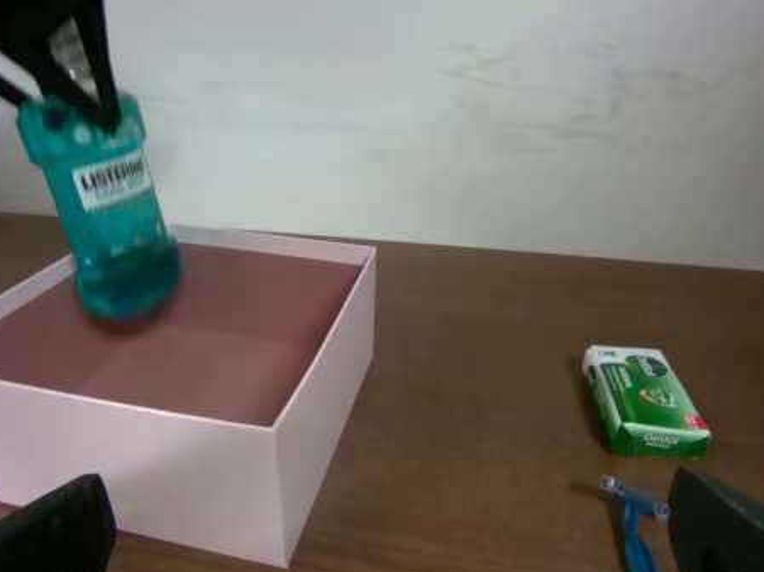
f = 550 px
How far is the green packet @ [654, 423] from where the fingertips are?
29.5 cm
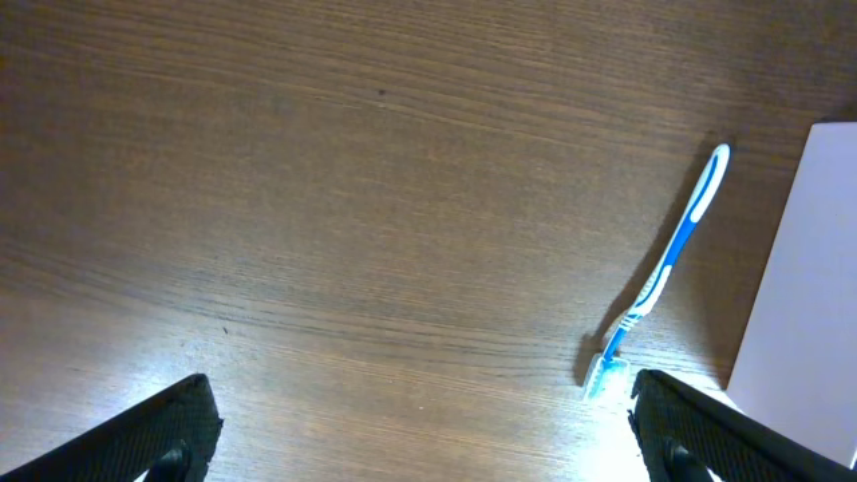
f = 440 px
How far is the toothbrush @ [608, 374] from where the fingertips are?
25.2 cm
